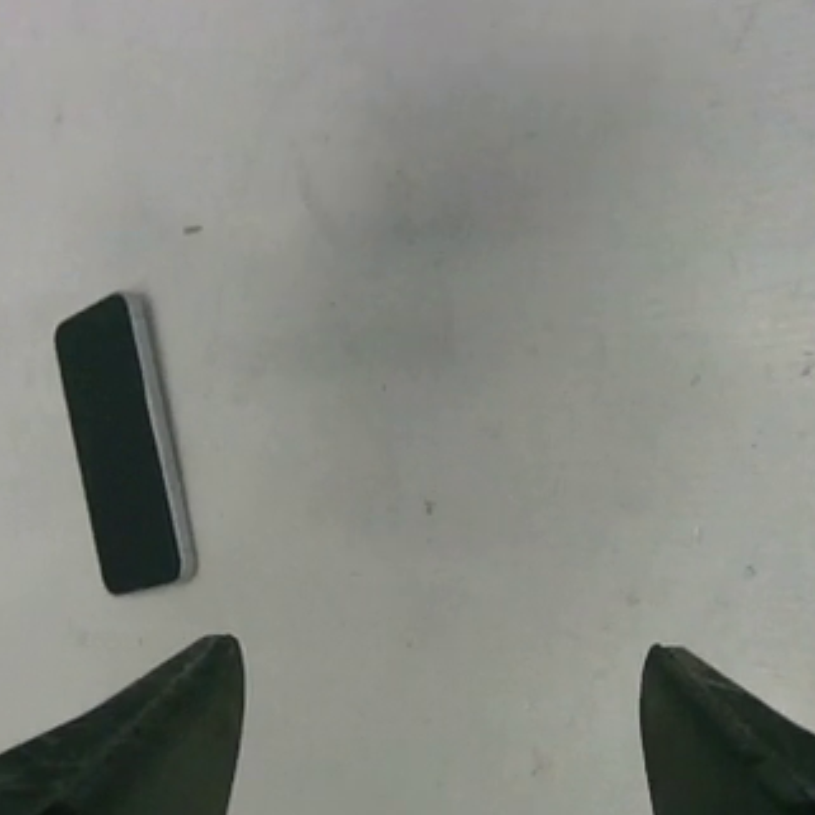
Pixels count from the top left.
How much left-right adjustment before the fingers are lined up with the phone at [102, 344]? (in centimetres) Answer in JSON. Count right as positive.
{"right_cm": -17.5}
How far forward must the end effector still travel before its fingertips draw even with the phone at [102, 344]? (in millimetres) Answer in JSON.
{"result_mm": 308}
